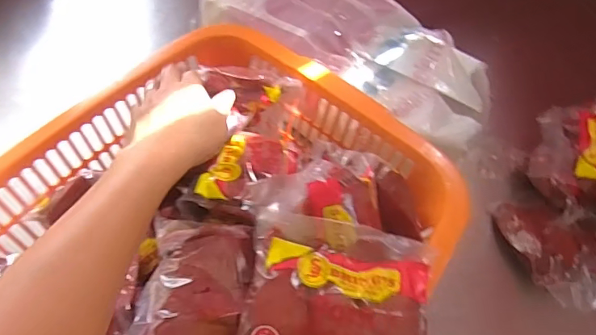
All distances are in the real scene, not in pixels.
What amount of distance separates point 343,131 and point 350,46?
0.154 meters

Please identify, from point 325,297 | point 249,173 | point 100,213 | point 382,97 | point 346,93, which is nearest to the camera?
point 100,213

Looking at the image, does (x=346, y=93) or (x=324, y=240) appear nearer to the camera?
(x=324, y=240)

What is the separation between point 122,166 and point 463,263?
47.9cm

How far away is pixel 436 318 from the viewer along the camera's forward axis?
67.3 centimetres

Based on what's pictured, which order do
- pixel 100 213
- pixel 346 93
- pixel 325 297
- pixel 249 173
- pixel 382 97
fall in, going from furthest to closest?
pixel 382 97 → pixel 346 93 → pixel 249 173 → pixel 325 297 → pixel 100 213

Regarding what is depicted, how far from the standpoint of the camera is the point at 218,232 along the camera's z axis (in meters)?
0.408

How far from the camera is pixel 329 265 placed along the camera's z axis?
37.5 centimetres

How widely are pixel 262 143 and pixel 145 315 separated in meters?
0.205

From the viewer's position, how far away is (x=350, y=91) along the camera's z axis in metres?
0.503

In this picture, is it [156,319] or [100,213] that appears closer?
[100,213]

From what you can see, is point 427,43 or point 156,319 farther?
point 427,43

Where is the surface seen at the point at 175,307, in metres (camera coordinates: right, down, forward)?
(-0.097, 0.108, 0.370)

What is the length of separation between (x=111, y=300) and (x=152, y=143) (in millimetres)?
121

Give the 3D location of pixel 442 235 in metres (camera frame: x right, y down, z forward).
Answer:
(0.127, 0.059, 0.432)

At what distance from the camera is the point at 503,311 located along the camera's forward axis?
2.078 feet

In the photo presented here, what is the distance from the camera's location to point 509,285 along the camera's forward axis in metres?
0.625

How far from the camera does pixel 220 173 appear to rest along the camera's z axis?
0.456 m

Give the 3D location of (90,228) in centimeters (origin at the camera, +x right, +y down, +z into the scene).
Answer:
(-13.9, 4.0, 30.8)

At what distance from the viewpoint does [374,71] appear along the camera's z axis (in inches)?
24.41

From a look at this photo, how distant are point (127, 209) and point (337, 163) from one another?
0.731 ft

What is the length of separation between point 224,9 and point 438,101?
0.998 feet

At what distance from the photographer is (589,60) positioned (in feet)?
2.950
